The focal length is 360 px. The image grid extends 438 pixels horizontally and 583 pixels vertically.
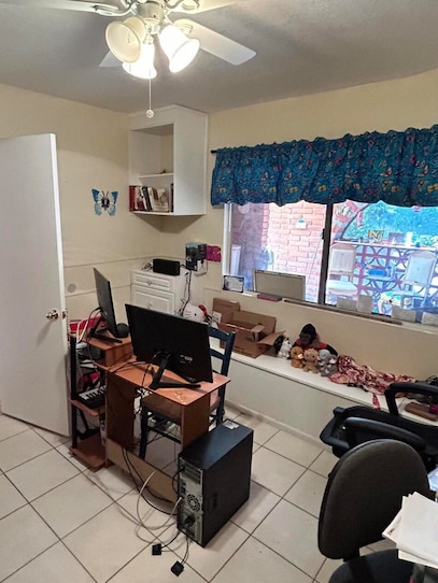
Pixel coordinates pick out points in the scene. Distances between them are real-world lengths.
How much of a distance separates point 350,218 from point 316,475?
1854 mm

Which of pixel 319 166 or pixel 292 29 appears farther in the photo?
pixel 319 166

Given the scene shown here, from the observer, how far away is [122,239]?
11.7 ft

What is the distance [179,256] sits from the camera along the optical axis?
377 cm

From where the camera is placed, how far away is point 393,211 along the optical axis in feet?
8.77

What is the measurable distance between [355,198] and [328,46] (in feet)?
3.35

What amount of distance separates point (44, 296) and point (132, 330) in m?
0.82

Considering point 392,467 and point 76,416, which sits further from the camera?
point 76,416

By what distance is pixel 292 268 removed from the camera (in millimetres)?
3170

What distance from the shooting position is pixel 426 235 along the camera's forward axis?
2.57 metres

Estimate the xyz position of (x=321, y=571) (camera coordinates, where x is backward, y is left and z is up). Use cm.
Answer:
(-176, -47, -133)

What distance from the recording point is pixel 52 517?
1879 millimetres

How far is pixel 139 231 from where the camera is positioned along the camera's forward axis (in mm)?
3710

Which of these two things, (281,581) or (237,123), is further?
(237,123)

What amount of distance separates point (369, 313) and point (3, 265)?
274 cm

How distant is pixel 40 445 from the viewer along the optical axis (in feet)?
8.01

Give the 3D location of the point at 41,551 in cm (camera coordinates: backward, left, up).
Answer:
(-169, 89, -129)

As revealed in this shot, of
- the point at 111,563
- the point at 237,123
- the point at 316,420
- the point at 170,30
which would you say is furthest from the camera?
the point at 237,123

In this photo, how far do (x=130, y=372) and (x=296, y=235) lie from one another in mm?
1847

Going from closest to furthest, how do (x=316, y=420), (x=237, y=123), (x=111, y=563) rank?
(x=111, y=563)
(x=316, y=420)
(x=237, y=123)

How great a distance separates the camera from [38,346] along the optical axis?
2.47 m

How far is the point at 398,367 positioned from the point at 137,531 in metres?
2.02

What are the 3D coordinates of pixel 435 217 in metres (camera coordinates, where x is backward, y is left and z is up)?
(-2.52, -1.41, 0.49)
